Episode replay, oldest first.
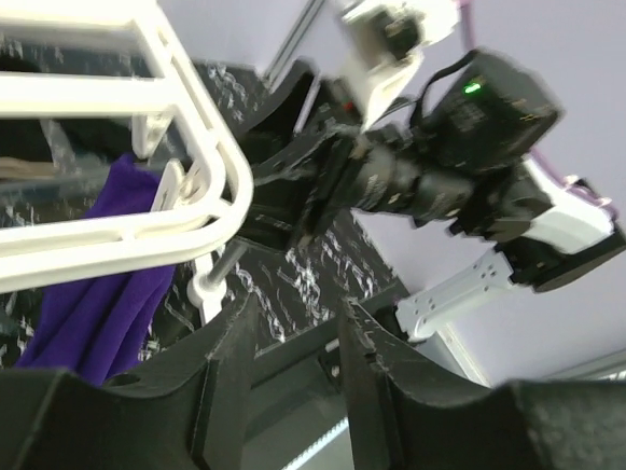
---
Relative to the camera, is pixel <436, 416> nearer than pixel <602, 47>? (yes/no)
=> yes
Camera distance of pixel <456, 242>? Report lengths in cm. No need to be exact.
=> ~93 centimeters
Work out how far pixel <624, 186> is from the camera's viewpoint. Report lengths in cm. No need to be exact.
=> ~74 centimeters
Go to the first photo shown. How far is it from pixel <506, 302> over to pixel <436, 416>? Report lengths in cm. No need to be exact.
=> ~94 centimeters
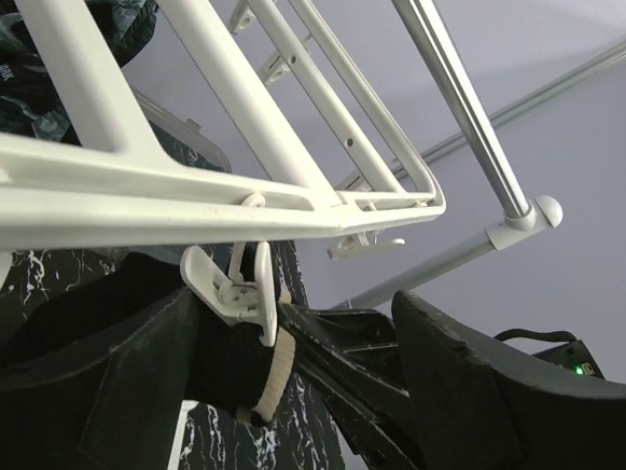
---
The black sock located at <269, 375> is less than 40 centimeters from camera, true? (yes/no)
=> yes
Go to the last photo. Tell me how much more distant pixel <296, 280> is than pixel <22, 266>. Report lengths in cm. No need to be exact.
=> ~61 centimeters
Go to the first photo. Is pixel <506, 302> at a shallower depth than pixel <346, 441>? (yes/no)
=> no
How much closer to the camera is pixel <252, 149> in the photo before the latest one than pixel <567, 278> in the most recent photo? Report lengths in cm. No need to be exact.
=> 56 centimeters
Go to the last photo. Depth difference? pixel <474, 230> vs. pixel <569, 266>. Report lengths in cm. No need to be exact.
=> ~13 centimeters
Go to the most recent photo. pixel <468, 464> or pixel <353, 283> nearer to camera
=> pixel <468, 464>
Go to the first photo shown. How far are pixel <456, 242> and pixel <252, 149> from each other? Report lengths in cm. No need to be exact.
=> ~74 centimeters
